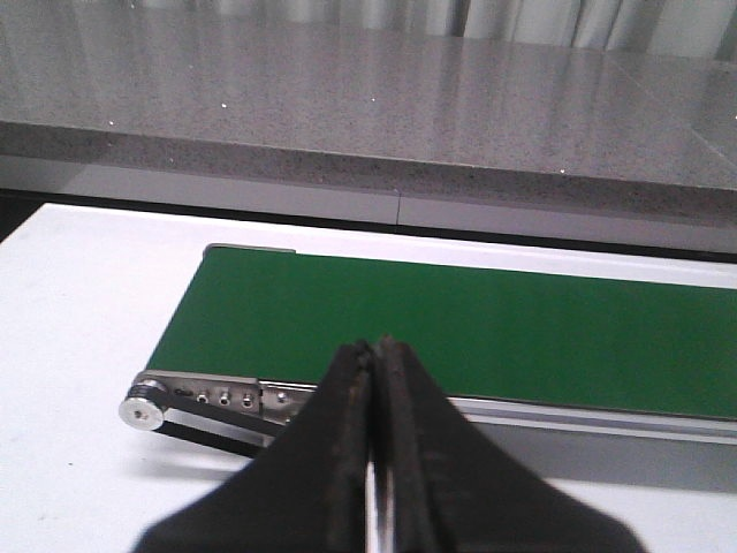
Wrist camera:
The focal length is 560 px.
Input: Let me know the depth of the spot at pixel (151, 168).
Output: 25 inches.
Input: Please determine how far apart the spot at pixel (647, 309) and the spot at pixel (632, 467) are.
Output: 5 inches.
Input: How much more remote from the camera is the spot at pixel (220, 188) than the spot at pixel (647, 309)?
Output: 8 inches.
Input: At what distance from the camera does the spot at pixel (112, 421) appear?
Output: 16 inches.
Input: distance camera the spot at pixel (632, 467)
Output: 16 inches.
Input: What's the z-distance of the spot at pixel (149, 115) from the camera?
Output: 26 inches.
